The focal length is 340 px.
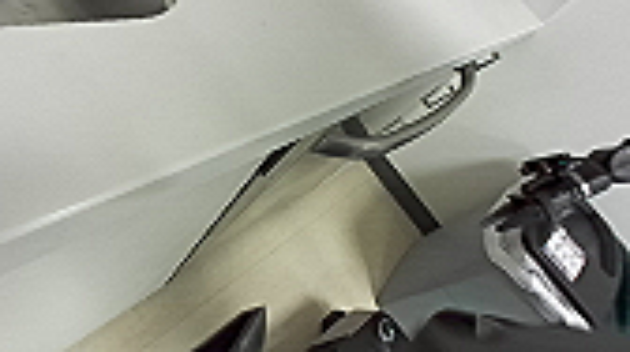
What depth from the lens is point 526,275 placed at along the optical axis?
83.1 cm

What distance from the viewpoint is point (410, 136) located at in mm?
504

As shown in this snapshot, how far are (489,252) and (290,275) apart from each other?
635 millimetres

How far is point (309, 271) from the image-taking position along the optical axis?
1.24m

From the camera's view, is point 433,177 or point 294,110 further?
point 433,177

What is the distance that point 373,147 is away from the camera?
0.44 meters

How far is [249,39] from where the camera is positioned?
26.9cm

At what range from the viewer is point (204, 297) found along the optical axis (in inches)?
39.38

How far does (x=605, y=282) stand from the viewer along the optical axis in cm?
85.5

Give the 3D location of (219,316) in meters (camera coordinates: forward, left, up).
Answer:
(0.996, 0.280, -0.414)

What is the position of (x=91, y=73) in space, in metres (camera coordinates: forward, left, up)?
(0.184, 0.121, 0.056)

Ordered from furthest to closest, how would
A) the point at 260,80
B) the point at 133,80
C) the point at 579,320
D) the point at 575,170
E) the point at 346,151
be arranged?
1. the point at 579,320
2. the point at 575,170
3. the point at 346,151
4. the point at 260,80
5. the point at 133,80

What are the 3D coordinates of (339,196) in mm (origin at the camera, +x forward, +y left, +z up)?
(1511, -109, -93)

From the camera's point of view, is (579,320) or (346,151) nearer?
(346,151)

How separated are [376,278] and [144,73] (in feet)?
4.38

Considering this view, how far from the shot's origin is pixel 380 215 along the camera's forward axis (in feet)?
5.23

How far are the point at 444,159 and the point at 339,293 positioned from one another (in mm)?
734

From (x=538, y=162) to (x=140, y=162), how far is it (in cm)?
71.3

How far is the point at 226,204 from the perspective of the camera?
1.621 ft

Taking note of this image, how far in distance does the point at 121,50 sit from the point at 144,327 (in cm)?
89.8

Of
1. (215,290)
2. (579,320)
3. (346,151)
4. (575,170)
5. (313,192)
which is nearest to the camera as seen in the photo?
(346,151)

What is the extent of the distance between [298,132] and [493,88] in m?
1.23
